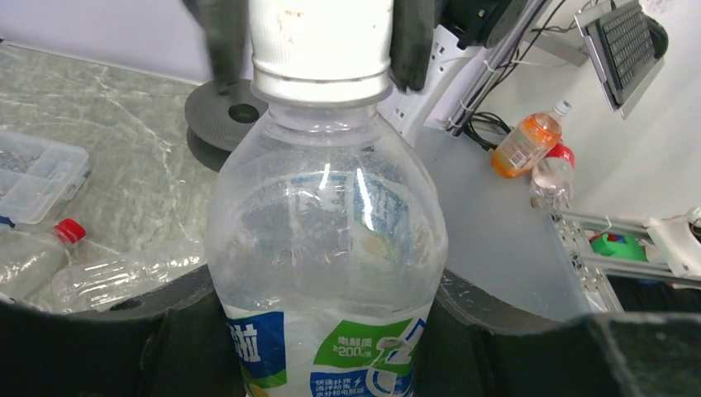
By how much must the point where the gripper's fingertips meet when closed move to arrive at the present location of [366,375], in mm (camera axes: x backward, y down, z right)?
(60, 26, 10)

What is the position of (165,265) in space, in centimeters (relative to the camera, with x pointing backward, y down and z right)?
(-51.1, 9.4, -26.5)

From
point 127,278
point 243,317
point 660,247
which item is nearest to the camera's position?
point 243,317

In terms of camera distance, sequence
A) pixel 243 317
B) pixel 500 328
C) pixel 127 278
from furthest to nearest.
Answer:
pixel 127 278, pixel 243 317, pixel 500 328

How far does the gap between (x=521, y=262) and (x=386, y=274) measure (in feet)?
2.40

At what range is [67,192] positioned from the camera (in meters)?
0.51

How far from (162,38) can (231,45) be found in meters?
0.81

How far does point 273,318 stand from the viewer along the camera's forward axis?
3.17 inches

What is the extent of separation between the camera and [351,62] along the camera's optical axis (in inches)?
2.71

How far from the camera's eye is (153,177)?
23.25 inches

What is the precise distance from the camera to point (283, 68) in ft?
0.23

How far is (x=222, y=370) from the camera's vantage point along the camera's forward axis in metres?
0.09

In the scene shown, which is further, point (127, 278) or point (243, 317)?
point (127, 278)

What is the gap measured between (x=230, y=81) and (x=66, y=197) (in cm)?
58.3

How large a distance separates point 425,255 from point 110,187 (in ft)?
2.03

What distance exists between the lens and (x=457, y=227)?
2.365 feet

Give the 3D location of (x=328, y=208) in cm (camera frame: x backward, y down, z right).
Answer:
(-7.3, 0.1, -0.4)

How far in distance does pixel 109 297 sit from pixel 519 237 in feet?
2.42

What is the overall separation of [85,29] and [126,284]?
0.55 m

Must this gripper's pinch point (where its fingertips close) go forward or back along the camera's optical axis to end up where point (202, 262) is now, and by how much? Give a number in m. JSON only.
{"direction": "forward", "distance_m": 0.379}

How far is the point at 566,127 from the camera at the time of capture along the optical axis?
95.5 cm

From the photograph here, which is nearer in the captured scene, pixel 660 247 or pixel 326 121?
pixel 326 121

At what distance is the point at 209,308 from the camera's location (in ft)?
0.27

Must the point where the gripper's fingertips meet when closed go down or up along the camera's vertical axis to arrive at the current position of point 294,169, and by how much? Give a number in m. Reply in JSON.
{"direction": "up", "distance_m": 0.024}

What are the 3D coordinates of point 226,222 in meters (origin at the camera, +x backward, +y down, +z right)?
(-0.079, 0.005, -0.027)

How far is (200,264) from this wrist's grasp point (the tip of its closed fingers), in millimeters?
440

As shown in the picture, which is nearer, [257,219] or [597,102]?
[257,219]
